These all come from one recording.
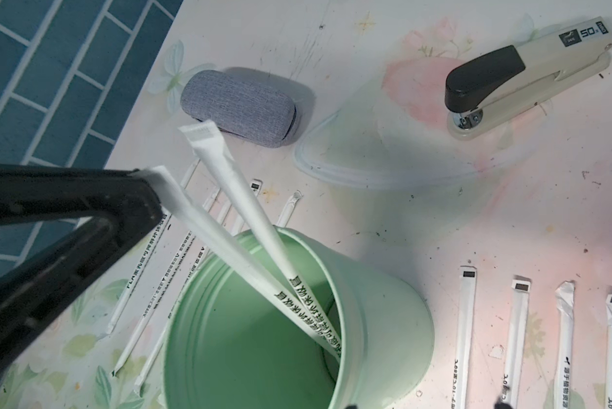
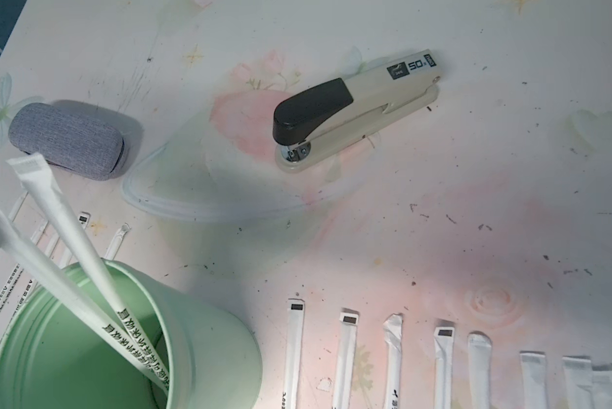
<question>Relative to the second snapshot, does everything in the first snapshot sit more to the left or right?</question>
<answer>right</answer>
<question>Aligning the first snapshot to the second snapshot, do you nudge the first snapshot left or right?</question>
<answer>left</answer>
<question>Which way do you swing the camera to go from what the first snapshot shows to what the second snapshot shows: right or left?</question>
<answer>right</answer>
